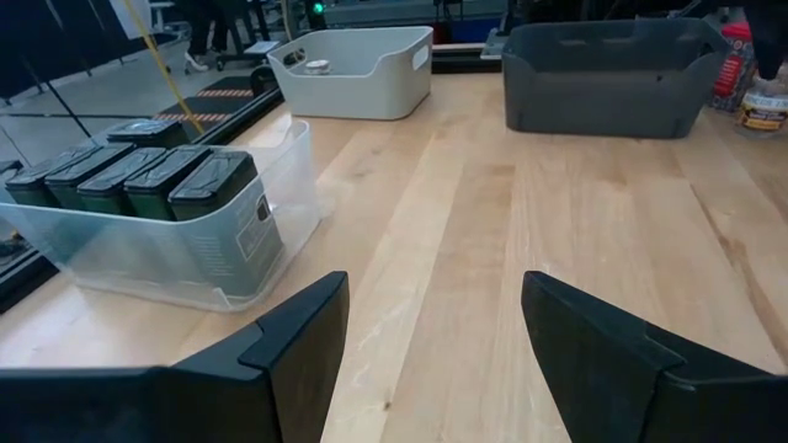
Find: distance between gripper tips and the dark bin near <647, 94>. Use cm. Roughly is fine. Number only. 36
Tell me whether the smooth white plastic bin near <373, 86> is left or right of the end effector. left
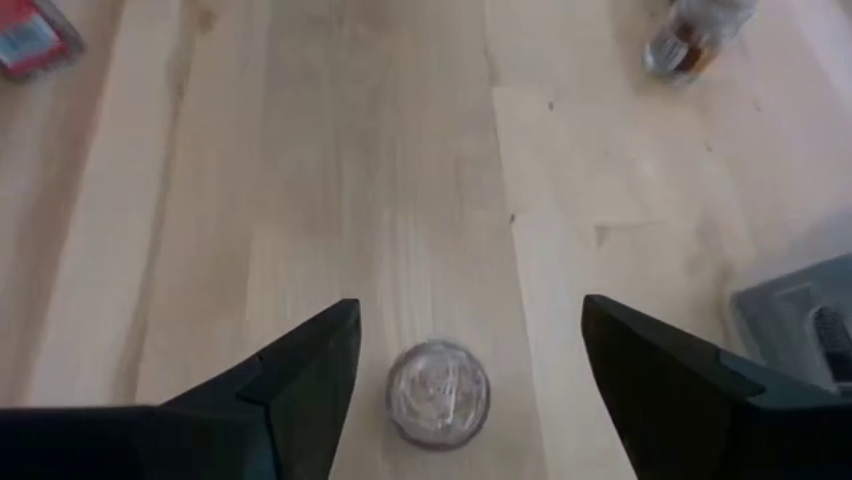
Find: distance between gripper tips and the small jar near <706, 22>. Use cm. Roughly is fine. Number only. 25
